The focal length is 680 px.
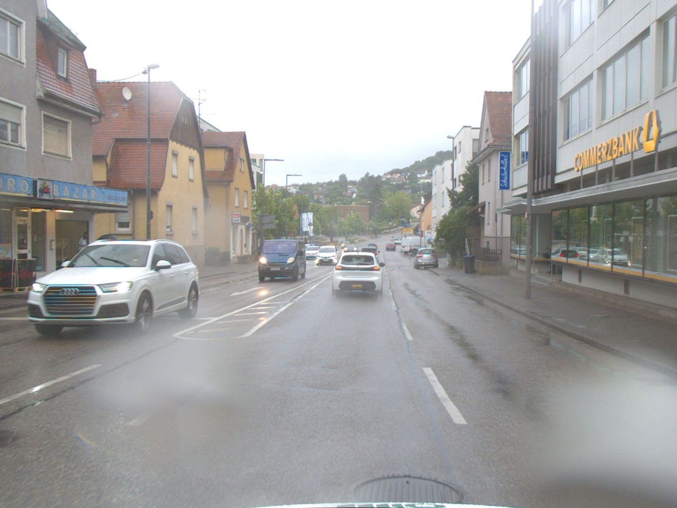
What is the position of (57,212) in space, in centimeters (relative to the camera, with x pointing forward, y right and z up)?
(2520, -1027, 144)

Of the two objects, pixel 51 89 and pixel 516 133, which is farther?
pixel 516 133

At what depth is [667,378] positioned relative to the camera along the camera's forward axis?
347 inches

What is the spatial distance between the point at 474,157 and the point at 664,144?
39.5m

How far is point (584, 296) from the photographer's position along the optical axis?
882 inches

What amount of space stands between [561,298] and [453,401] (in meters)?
15.7

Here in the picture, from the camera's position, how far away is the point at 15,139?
2516 cm

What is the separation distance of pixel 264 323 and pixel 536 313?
7.01 meters

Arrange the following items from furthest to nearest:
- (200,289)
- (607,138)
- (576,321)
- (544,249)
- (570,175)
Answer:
(544,249) → (570,175) → (607,138) → (200,289) → (576,321)

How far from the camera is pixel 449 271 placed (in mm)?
48490

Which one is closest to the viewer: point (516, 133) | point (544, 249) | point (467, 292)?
point (467, 292)

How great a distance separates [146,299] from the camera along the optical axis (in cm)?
1264

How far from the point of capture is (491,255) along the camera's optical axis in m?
40.7

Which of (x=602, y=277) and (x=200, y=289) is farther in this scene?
(x=602, y=277)

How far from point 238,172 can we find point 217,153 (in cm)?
295

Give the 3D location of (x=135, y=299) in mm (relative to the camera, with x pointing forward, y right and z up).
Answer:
(12468, -3672, -786)

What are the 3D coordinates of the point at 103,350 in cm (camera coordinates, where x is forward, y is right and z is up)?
(1226, -419, -164)

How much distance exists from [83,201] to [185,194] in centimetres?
1680

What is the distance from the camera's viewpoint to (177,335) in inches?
497

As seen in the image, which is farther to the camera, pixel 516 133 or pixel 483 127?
pixel 483 127

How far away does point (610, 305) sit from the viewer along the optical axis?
61.5 feet

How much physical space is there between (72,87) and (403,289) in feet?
51.0

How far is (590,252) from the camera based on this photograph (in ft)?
71.8
